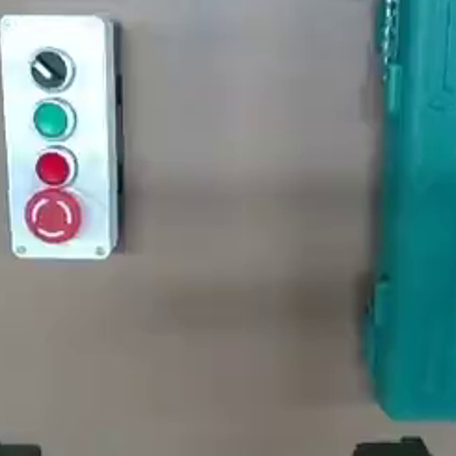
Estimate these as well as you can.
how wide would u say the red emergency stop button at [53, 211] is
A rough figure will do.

Approximately 4cm

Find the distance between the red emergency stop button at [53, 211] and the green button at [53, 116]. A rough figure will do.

Approximately 6cm

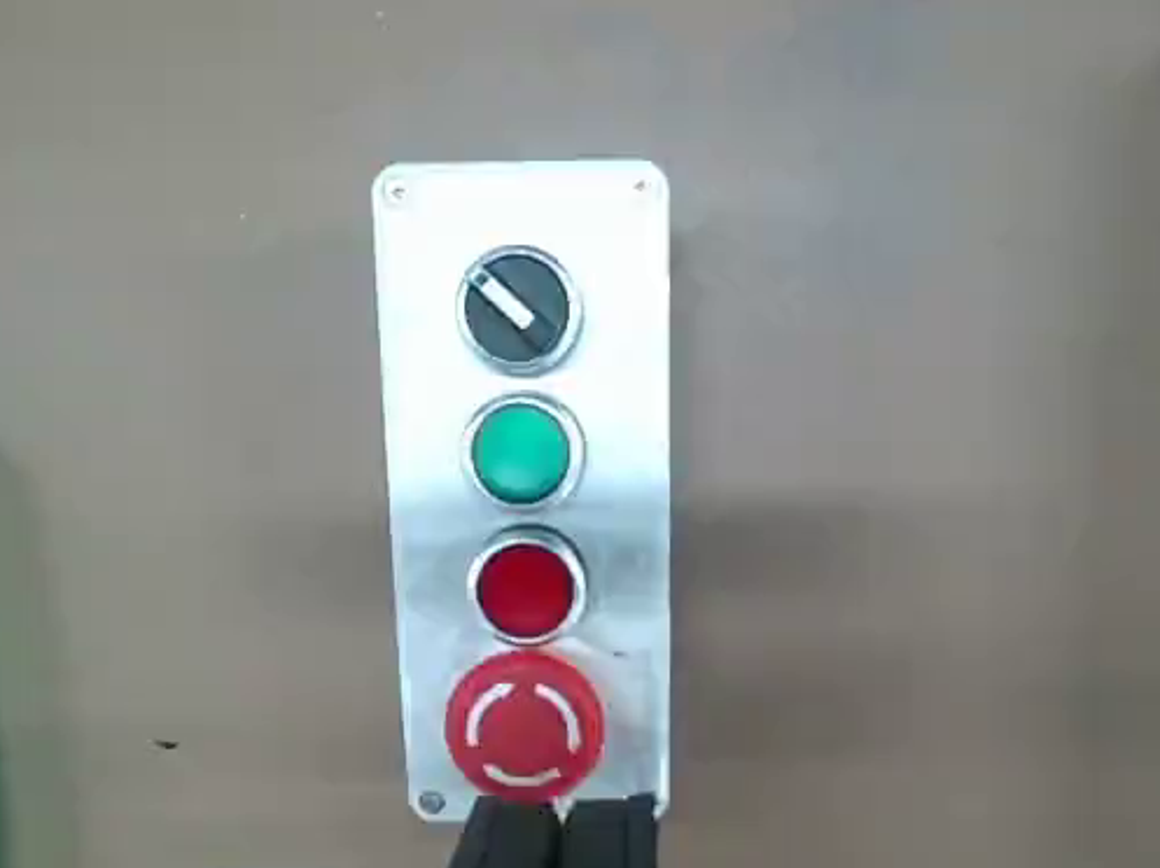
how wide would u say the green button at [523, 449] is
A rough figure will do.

Approximately 2cm

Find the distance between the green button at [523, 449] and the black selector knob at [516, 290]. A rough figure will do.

Approximately 4cm

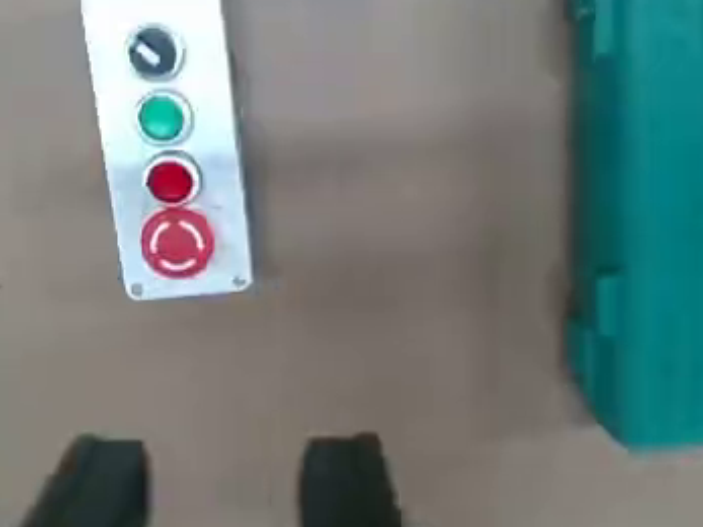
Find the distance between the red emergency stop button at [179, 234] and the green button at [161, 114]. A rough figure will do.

Approximately 6cm

